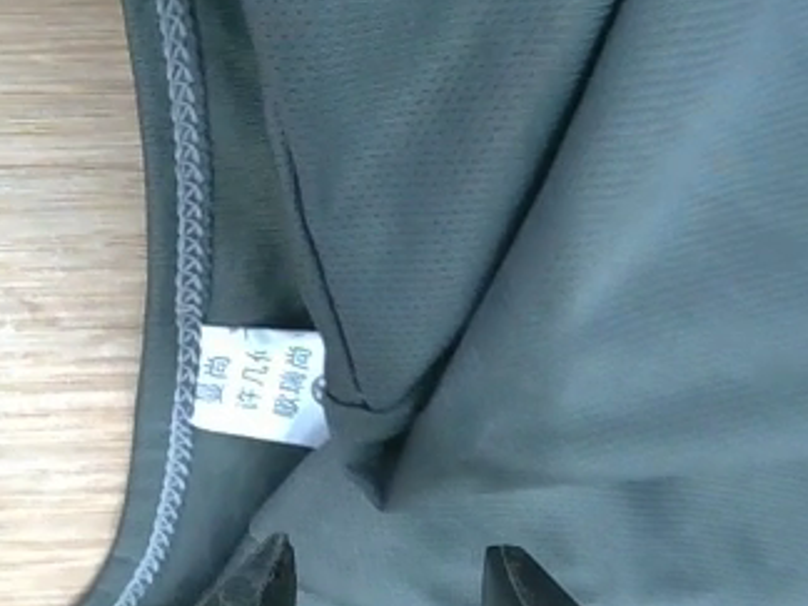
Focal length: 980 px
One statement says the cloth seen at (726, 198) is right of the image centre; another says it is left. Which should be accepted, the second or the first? the first
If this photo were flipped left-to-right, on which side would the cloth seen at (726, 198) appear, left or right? left
